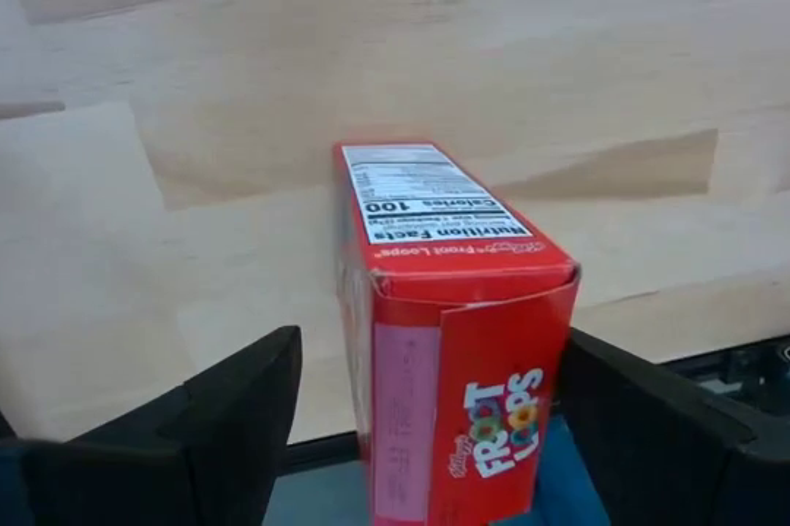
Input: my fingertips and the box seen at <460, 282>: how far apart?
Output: 2.7 cm
